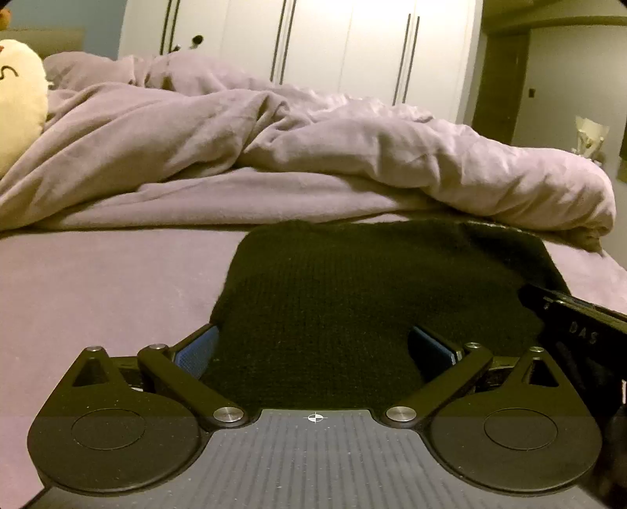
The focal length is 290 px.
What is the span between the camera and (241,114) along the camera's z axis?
32.0 centimetres

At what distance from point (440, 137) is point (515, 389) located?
1.229 ft

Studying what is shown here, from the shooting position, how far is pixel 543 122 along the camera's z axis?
180.7 centimetres

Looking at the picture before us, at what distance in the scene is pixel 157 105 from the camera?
0.28 m

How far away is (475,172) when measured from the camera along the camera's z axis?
0.35m

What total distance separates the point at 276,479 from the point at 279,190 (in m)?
0.30

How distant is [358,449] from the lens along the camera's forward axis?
0.05 meters

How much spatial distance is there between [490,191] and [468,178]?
1.79 inches

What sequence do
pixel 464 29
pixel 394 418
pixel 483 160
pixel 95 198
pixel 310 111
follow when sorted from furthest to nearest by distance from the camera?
pixel 464 29 > pixel 310 111 > pixel 483 160 > pixel 95 198 > pixel 394 418

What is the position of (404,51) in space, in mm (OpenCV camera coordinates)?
(568, -1294, 1441)

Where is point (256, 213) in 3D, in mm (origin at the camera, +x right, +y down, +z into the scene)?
(-59, -45, 292)

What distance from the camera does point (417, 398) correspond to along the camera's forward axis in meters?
0.07

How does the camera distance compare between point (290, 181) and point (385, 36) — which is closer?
point (290, 181)

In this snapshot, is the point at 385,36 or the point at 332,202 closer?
the point at 332,202

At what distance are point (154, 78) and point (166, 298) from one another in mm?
667

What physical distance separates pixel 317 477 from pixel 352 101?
701 millimetres

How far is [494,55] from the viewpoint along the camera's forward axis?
2.32 m

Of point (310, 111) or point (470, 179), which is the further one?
point (310, 111)

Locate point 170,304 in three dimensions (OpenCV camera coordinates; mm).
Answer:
(-96, 32, 179)

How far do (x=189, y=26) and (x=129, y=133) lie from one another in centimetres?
182.2

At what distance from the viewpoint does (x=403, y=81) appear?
154.9 centimetres

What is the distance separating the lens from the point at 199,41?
4.535ft

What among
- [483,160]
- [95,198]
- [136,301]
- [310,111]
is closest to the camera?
[136,301]
